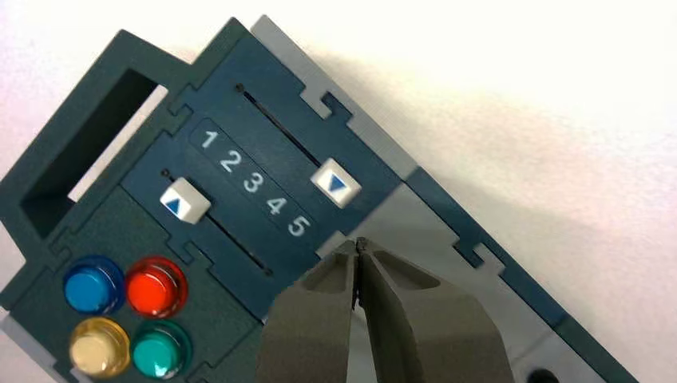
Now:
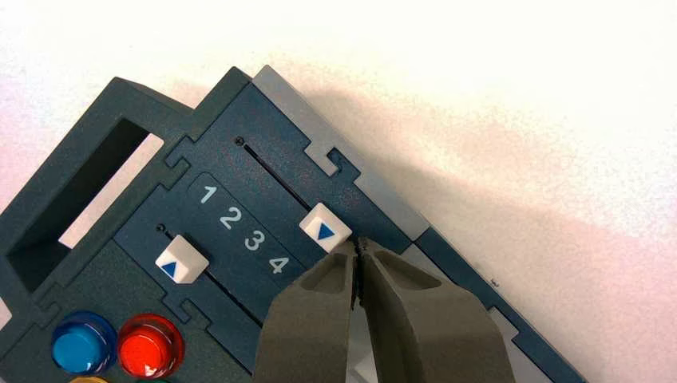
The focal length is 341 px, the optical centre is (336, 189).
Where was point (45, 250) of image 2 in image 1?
[55, 205]
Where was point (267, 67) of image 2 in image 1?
[264, 17]
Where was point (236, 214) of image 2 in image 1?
[236, 157]
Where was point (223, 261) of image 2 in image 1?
[224, 203]
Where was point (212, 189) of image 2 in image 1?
[213, 134]
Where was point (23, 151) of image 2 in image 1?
[32, 120]
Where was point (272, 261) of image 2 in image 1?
[270, 202]
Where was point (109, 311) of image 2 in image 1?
[117, 254]
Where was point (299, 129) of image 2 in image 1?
[294, 75]
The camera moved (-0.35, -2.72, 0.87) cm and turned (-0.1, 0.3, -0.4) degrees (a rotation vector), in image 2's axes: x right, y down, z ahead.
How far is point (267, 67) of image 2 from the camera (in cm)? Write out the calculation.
In image 1: (264, 17)
Lens distortion: small
Corrected for the turn = (264, 17) rotated by (0.1, -0.3, 0.4) degrees = (263, 16)
Shift in y = 16 - 67 = -51 px
Pixels from centre = 16 - 189 = -173 px
Depth = (focal length * move down - pixels from centre * move ahead) / shift = (341 * (-2.72) - (-173) * 0.87) / (-51) = (-927.52 - (-150.51)) / (-51) = -777.01 / (-51) = 15.2 cm
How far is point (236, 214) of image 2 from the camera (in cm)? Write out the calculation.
In image 1: (236, 157)
Lens distortion: small
Corrected for the turn = (236, 157) rotated by (0.1, -0.3, 0.4) degrees = (234, 156)
Shift in y = 156 - 214 = -58 px
Pixels from centre = 156 - 189 = -33 px
Depth = (focal length * move down - pixels from centre * move ahead) / shift = (341 * (-2.72) - (-33) * 0.87) / (-58) = (-927.52 - (-28.71)) / (-58) = -898.81 / (-58) = 15.5 cm
